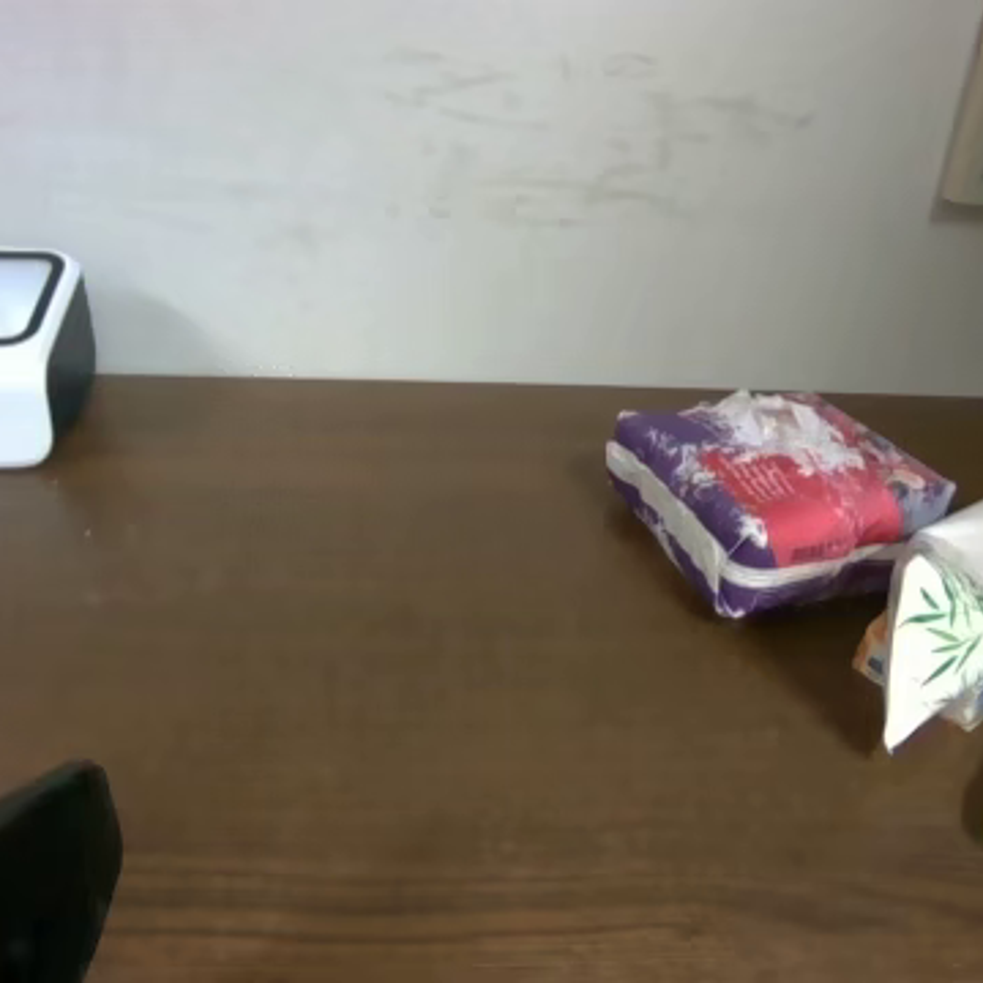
Looking at the picture, what's the actual width of the packet at [774, 495]? Answer in centimetres. Leave out the unit.
Answer:
13.6
